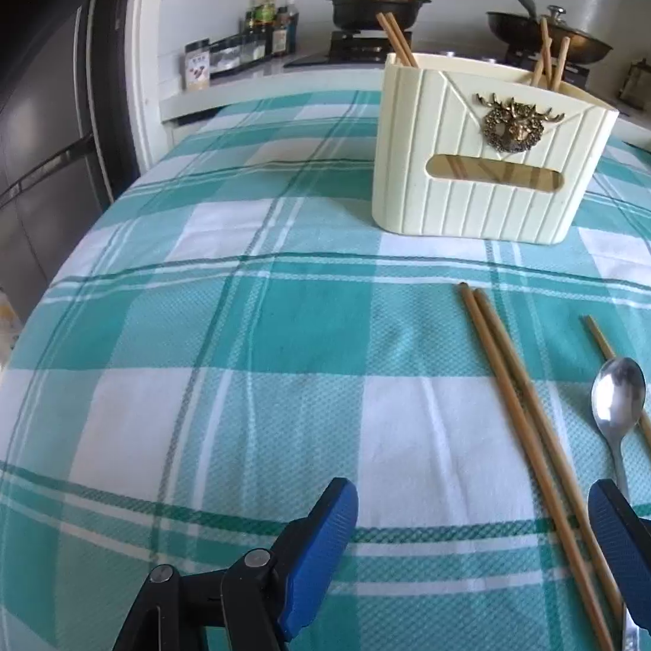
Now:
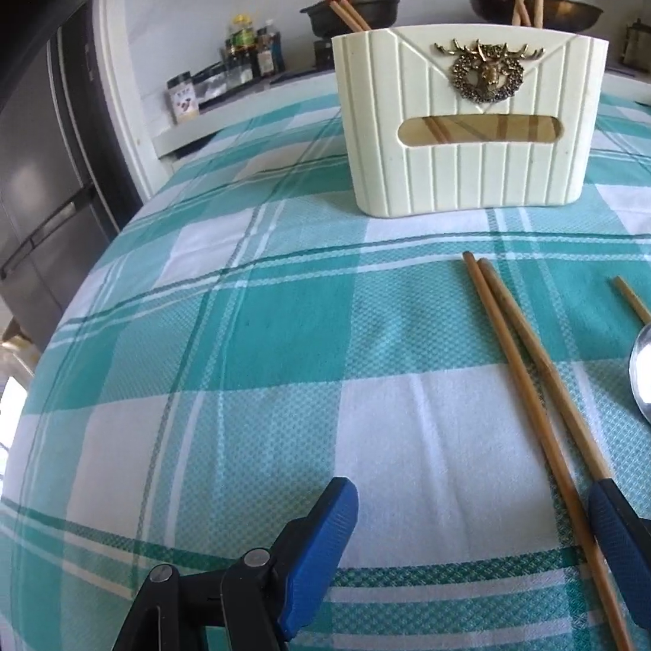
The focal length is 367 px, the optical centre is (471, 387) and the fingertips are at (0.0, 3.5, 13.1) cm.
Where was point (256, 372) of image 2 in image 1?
[284, 359]
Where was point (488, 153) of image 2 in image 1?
[497, 194]
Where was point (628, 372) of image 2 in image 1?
[590, 394]
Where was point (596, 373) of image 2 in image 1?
[565, 392]
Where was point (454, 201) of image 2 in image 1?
[459, 229]
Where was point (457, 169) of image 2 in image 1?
[468, 203]
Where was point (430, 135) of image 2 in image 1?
[449, 169]
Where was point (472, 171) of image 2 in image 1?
[480, 207]
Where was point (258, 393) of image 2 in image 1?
[287, 377]
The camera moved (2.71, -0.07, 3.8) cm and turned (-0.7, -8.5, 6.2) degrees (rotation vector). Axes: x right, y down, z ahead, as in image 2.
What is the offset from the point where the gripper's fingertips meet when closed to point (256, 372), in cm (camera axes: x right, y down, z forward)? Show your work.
In image 1: (284, 359)
Lens distortion: too large to triangulate
Estimated depth ≈ 14.7 cm
Right of the camera ≈ -9.8 cm
Down from the camera ≈ -0.7 cm
Offset = (right, down, depth) - fingertips = (-9.8, -0.7, 14.7) - (0.0, 3.5, 13.1) = (-9.8, -4.2, 1.6) cm
Between the fingers? no
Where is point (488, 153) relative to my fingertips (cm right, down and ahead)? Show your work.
In image 1: (497, 194)
Lens distortion: large, but it has little effect on this depth
With the camera's turn undone = (497, 194) rotated by (0.7, 8.5, -6.2) degrees = (531, 180)
Disparity in x = 531 - 488 = 43 px
Pixels from centre = 531 - 471 = 60 px
Depth = (focal length × move right - pixels from centre × move ahead) / disparity = (367 × 2.71 - 60 × 3.8) / 43 = (994.57 - 228) / 43 = 766.57 / 43 = 17.8 cm
Right of the camera ≈ 1.0 cm
Down from the camera ≈ -13.3 cm
Offset = (right, down, depth) - fingertips = (1.0, -13.3, 17.8) - (0.0, 3.5, 13.1) = (1.0, -16.8, 4.7) cm
Between the fingers? no
